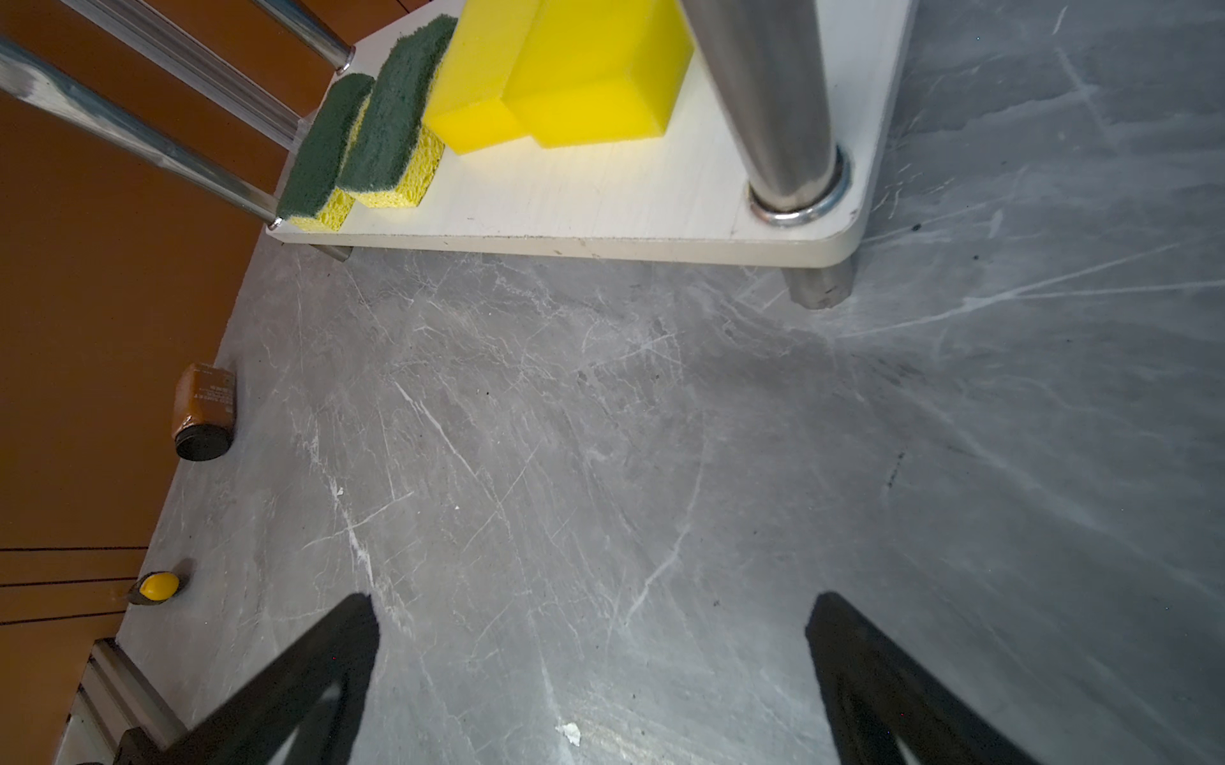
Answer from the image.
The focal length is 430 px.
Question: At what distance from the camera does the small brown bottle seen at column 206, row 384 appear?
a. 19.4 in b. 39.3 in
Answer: a

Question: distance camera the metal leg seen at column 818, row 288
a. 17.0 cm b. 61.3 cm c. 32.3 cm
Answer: a

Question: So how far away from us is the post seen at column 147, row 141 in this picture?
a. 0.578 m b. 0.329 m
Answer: b

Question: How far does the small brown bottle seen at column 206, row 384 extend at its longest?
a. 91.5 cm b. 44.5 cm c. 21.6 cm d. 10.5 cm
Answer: d

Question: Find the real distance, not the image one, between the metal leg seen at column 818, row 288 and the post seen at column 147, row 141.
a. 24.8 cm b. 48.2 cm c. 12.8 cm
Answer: b

